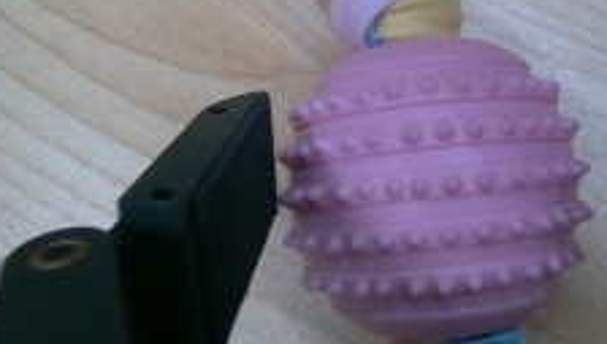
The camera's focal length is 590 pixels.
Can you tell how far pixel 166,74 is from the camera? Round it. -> The camera is 0.15 metres from pixel 166,74.
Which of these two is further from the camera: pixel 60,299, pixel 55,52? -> Pixel 55,52 is the farther one.
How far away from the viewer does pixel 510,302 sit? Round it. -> That's 0.08 metres.
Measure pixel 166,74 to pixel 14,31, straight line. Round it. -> Looks like 0.04 metres.
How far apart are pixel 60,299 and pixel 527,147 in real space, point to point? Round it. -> It's about 0.06 metres.
